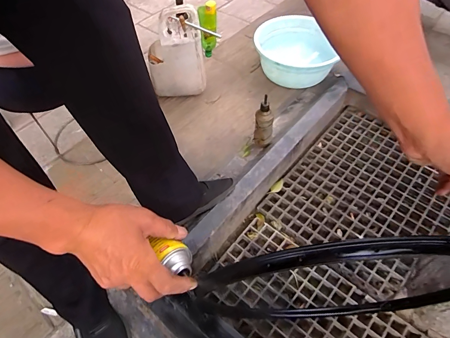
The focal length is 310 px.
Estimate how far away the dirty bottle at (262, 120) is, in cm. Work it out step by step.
Endpoints: (266, 94), (261, 147)
Actual span ≈ 18.8 cm
Span in pixels = √((266 − 261)² + (147 − 94)²) = 53 px
Depth = focal length × actual span / span in pixels = 310 × 18.8 / 53 = 110.0 cm
